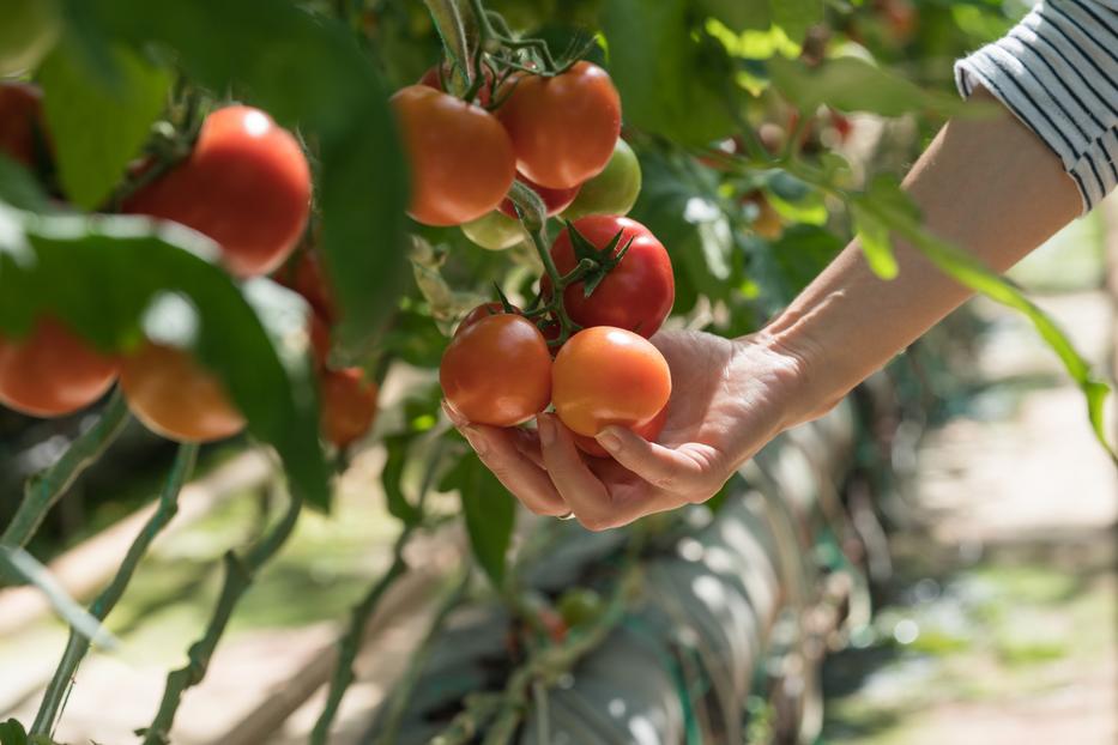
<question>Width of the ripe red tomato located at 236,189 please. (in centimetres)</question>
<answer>about 6.5 centimetres</answer>
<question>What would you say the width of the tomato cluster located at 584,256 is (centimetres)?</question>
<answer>about 13.4 centimetres</answer>
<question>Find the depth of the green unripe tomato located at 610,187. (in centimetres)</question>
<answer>about 120.2 centimetres</answer>
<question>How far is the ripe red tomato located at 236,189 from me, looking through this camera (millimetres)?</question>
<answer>about 847 millimetres</answer>
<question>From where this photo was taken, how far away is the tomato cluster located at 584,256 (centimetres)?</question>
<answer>about 113.8 centimetres</answer>
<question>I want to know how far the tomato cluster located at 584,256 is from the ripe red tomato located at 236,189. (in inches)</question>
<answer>about 12.8 inches</answer>
